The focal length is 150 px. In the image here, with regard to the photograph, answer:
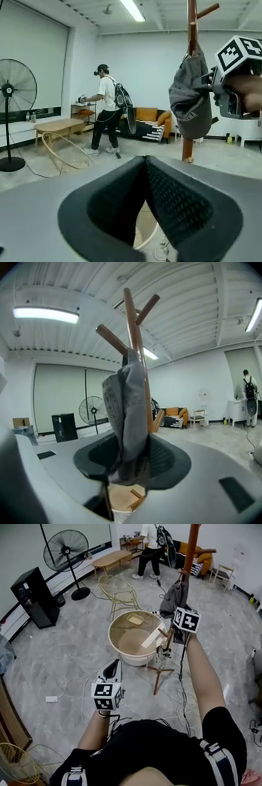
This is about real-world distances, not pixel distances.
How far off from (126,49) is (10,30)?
11.131ft

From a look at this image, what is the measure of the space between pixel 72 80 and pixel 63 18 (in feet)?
6.142

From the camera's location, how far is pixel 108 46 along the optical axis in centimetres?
469.6

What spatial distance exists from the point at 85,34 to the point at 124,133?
134.88 inches

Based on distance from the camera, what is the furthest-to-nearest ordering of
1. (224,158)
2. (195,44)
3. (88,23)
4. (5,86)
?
(88,23), (224,158), (5,86), (195,44)

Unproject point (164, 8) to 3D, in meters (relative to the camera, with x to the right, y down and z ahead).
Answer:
(0.813, -3.018, 2.872)

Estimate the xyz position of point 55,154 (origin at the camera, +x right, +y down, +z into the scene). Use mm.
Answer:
(-692, 240, 1388)

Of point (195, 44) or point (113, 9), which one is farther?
point (113, 9)

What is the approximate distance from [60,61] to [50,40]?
728 millimetres

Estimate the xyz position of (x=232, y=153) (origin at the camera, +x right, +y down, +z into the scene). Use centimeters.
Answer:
(233.8, 65.1, 321.4)

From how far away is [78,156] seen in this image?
3.078 meters

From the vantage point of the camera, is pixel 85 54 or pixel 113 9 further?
pixel 85 54

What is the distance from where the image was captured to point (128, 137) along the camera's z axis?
14.685 ft

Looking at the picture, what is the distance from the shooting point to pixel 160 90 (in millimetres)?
4415

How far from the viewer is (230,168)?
262.6cm

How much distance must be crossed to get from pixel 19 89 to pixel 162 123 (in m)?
3.293

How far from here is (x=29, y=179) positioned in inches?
87.38

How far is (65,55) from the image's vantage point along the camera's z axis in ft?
13.547

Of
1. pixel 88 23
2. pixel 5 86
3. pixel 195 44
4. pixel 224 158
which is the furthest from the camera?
pixel 88 23

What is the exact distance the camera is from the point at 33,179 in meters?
2.246

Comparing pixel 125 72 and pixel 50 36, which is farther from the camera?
pixel 125 72

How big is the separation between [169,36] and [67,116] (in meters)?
4.108

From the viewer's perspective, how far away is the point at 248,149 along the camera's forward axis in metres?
3.284
